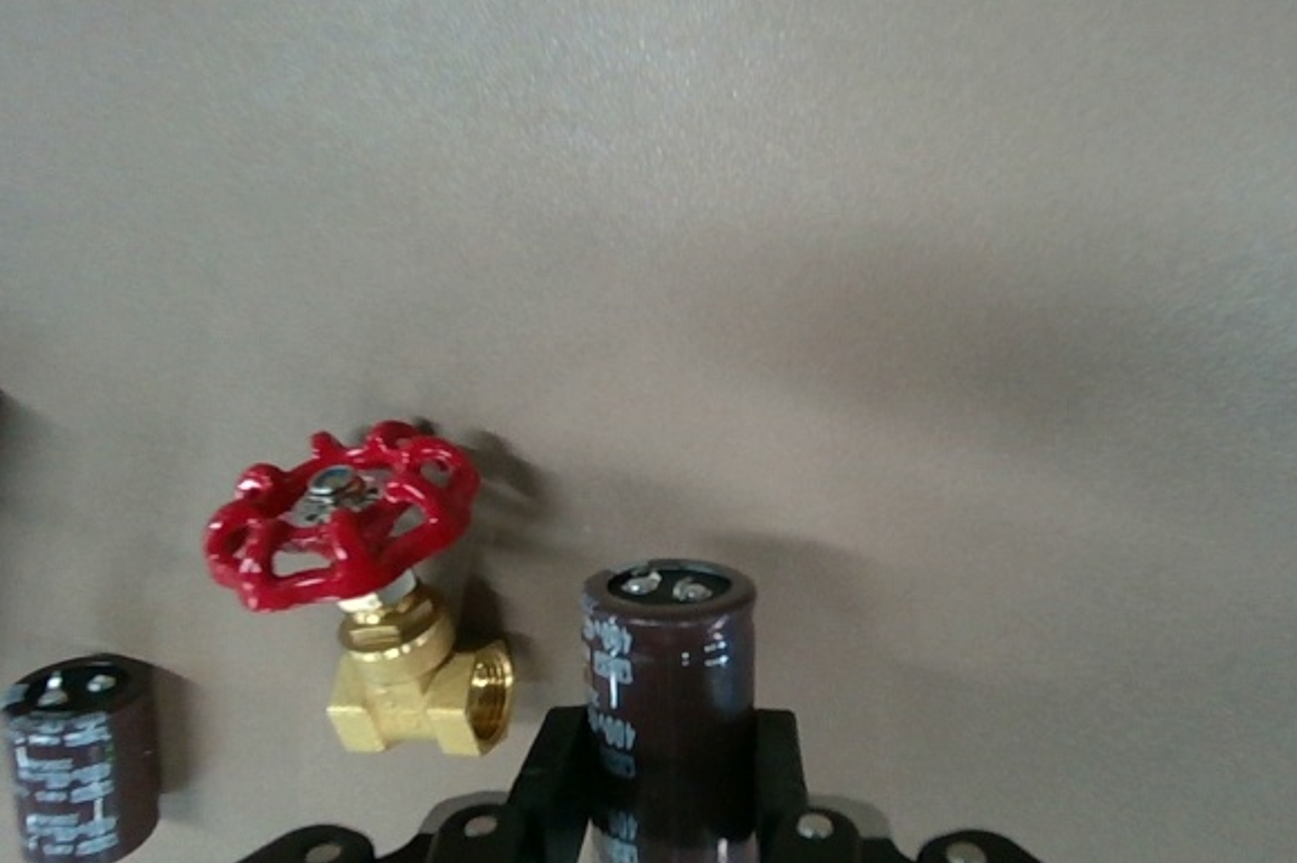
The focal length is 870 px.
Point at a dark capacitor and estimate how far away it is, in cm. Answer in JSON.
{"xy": [669, 698], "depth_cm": 13.8}
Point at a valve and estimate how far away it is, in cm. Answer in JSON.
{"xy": [370, 586], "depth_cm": 15.4}
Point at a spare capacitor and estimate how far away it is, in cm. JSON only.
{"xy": [79, 761], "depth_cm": 20.8}
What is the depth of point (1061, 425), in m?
0.170
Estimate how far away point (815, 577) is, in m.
0.188
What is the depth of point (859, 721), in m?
0.196
